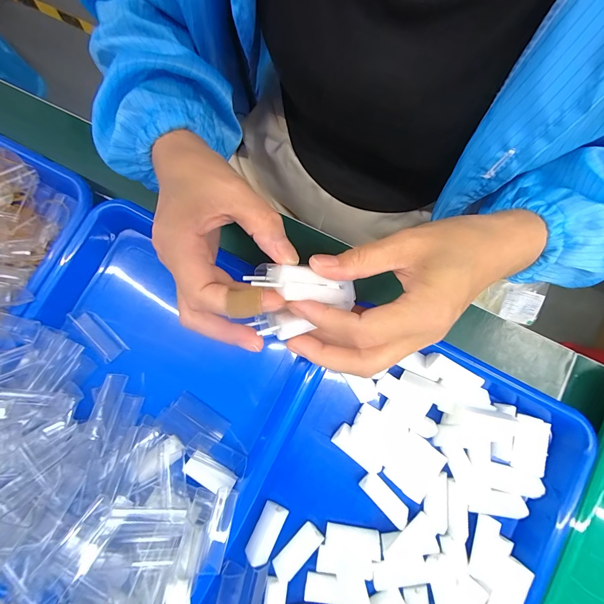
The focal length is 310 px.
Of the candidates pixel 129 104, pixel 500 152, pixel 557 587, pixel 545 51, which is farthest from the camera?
pixel 557 587

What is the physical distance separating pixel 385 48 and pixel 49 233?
311 mm

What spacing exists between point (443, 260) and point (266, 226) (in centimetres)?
10.4

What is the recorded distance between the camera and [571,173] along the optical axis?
217 mm

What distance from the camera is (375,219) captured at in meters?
0.361

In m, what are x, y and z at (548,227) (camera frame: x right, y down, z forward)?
(0.158, -0.048, 0.198)

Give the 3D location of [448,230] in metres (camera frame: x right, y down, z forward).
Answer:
(0.089, -0.044, 0.187)

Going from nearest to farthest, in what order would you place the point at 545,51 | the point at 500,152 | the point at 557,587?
1. the point at 545,51
2. the point at 500,152
3. the point at 557,587

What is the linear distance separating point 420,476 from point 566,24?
0.300 m

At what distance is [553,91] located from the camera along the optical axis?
152 mm

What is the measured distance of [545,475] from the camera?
270 millimetres

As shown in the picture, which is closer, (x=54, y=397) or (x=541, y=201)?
(x=541, y=201)

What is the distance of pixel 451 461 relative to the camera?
267 millimetres

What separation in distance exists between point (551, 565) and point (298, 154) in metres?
0.440

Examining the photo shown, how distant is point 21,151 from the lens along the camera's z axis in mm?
279

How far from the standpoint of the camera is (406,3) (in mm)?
165

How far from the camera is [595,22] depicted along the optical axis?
0.131 m

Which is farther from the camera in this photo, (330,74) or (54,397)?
(54,397)

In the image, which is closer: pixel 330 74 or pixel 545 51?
pixel 545 51

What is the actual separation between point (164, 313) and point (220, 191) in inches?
6.10

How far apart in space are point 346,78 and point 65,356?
32.4 cm

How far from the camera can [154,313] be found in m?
0.294

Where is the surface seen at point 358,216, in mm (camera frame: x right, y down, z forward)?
(66, -101, 364)
